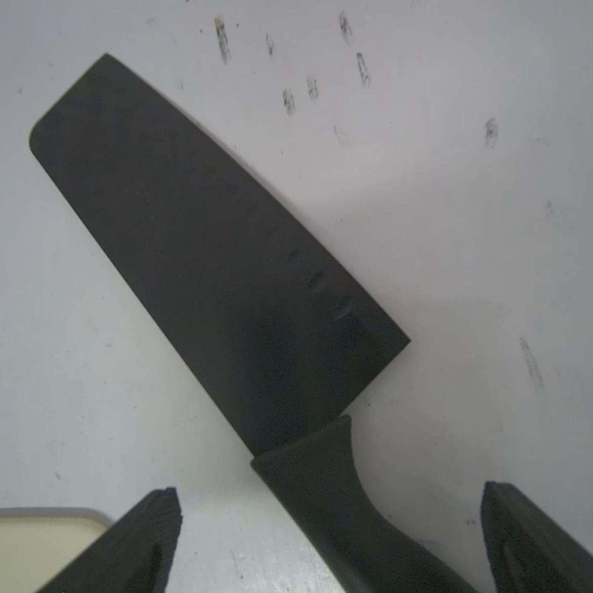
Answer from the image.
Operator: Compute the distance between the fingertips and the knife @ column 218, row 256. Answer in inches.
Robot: 3.2 inches
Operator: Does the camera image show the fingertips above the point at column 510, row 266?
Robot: no
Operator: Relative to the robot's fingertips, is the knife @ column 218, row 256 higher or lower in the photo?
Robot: higher
